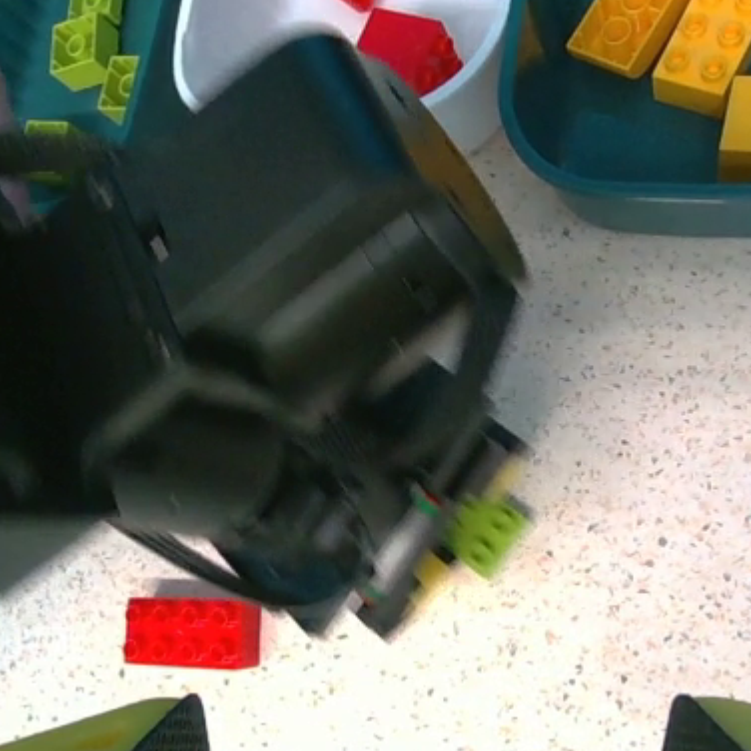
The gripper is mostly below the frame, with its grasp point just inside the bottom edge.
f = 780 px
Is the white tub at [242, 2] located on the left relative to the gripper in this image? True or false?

True.

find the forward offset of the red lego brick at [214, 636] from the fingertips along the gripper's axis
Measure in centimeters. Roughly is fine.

Roughly 21 cm.

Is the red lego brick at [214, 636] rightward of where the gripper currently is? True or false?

False.

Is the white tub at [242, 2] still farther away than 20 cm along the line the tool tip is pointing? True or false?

True.

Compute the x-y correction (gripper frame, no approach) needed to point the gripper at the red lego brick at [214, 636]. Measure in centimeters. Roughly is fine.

10 cm left / 17 cm down.

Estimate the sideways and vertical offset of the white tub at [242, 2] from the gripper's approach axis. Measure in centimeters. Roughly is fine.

10 cm left / 10 cm up.

